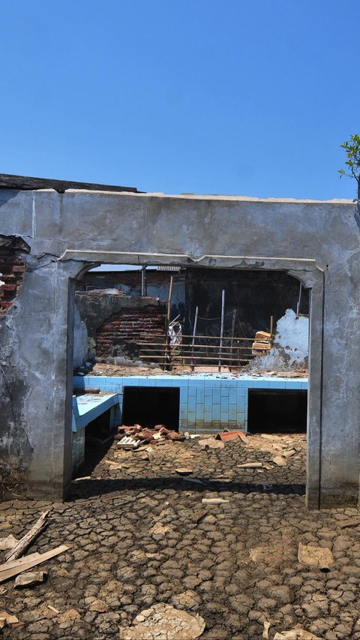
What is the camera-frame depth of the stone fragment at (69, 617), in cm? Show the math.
Opposite edges: (58, 621), (79, 614)
Real size across the view ≈ 14.3 cm
Size in the image = √((79 - 58)² + (621 - 614)²) = 22 px
Focal length ≈ 450 px
Distance from the camera = focal length × real size / size in the image = 450 × 14.3 / 22 = 292.5 cm
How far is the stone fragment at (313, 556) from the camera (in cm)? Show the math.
Opposite edges: (297, 554), (333, 560)
Real size across the view ≈ 30.2 cm
Size in the image = √((333 - 297)² + (560 - 554)²) = 36 px
Distance from the camera = focal length × real size / size in the image = 450 × 30.2 / 36 = 377.5 cm
